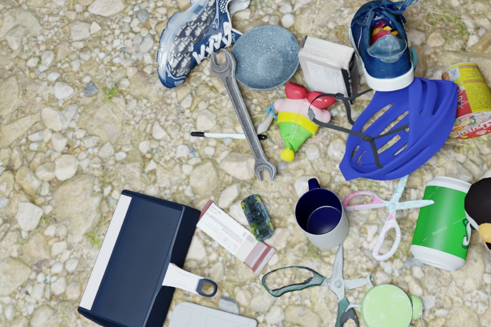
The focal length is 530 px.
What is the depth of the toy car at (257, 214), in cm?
96.0
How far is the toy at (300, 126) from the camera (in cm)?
97.8
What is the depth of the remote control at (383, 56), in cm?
102.8
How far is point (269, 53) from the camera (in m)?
1.008
